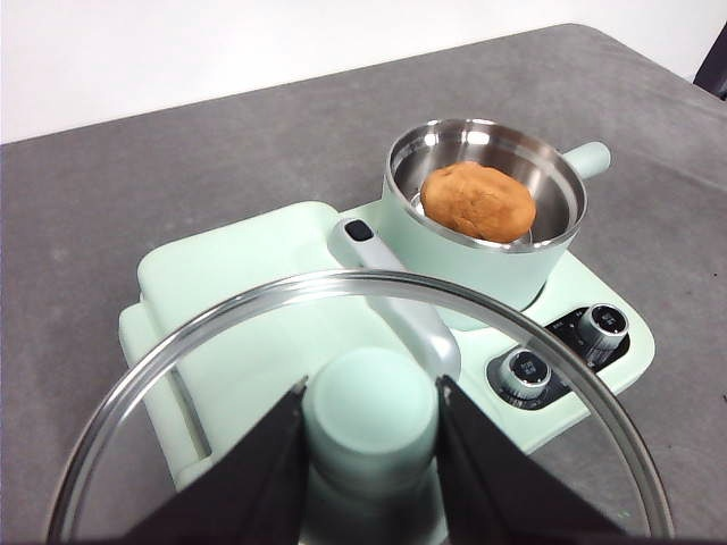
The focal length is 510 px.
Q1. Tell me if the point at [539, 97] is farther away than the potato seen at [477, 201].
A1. Yes.

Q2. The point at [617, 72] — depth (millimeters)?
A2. 867 millimeters.

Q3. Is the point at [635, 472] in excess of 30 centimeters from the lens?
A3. No.

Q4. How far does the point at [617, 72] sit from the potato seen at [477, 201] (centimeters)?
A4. 64.6 centimeters.

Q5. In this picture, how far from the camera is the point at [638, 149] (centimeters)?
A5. 71.6 centimeters.

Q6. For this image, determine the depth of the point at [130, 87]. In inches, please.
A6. 24.2 inches.

